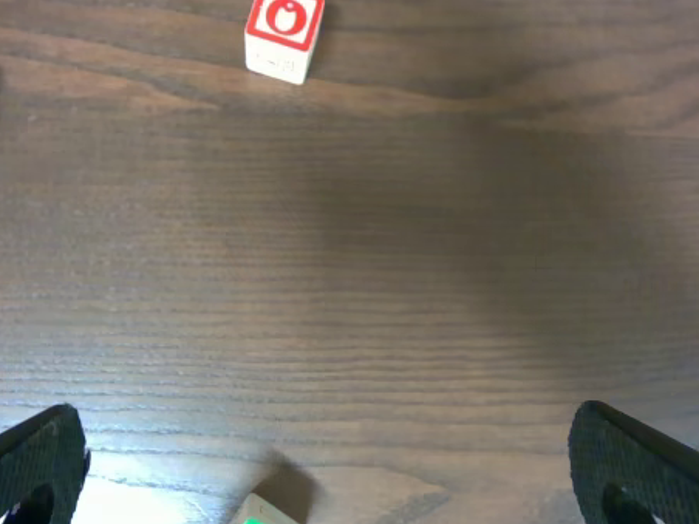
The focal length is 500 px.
farther from camera: point column 379, row 98 or point column 19, row 478?
Answer: point column 379, row 98
Straight-line distance, point column 379, row 98 to point column 184, row 53 in meters? A rough figure will do. Just the number.
Answer: 0.10
How far is point column 102, row 167 from me, looking through this camera in meters? A rough figure will do. Just the number.
Answer: 0.23
Need depth of point column 358, row 64 from the camera. In meters, please. A rough figure will do. Just the number.
Answer: 0.25
How far is point column 514, row 340 from where the picture was taken in meters? A rough figure will do. Just the number.
Answer: 0.25
how far away is point column 358, row 163 from the camera in this shot
In meters, please. A rough figure will do. Just the number.
Answer: 0.25
How far does the camera sit from point column 184, row 53 in meters? A rough figure will do. Just the number.
Answer: 0.24
